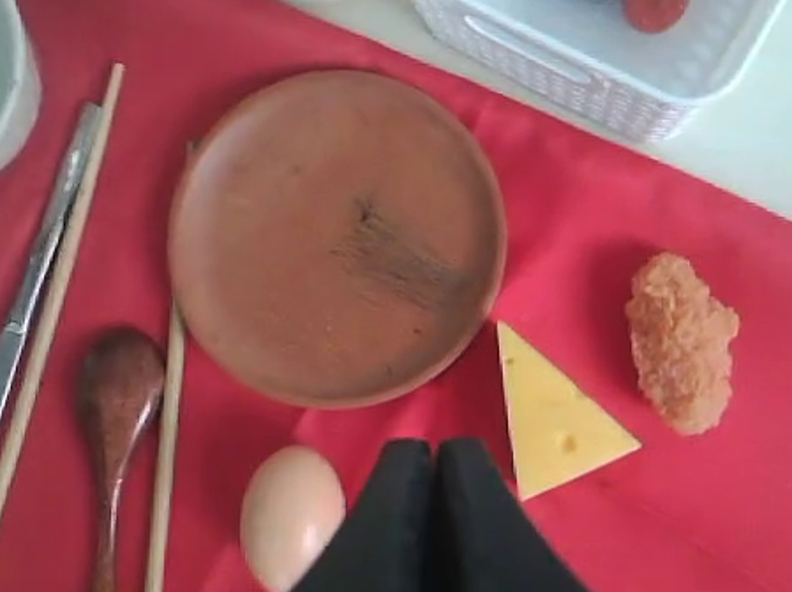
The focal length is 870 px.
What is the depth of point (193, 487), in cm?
38.6
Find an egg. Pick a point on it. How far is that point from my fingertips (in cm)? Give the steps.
Where the fingertips would meet: pixel (439, 504), depth ≈ 12.0 cm
Egg: pixel (293, 517), depth ≈ 34.3 cm
Forward = object depth − fingertip depth = 34.3 − 12.0 = 22.3 cm
Right of the fingertips ≈ -5.4 cm
Down from the fingertips ≈ 6.7 cm
Distance = √(forward² + right² + down²) = √(22.3² + (-5.4)² + 6.7²) = 23.9 cm
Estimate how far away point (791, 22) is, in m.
0.38
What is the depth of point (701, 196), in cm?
36.2
